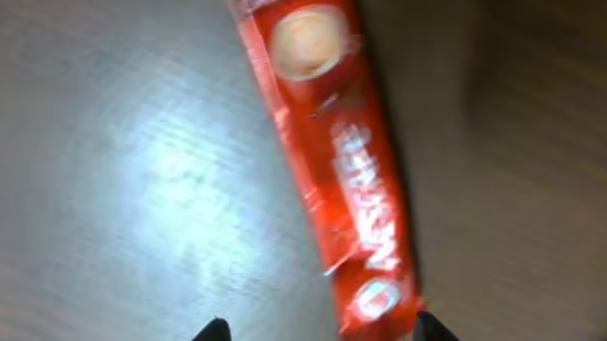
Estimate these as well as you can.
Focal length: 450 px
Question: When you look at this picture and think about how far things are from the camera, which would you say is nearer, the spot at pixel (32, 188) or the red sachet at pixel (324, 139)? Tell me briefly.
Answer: I'd say the red sachet at pixel (324, 139).

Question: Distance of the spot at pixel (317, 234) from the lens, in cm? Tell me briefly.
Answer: Depth: 14.8 cm.

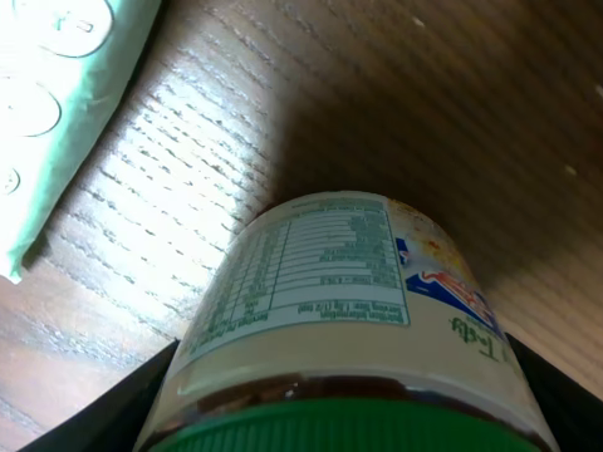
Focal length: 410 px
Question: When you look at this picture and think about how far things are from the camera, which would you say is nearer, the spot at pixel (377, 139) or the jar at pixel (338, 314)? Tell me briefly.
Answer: I'd say the jar at pixel (338, 314).

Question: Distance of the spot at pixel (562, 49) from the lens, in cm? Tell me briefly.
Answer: Depth: 8.1 cm.

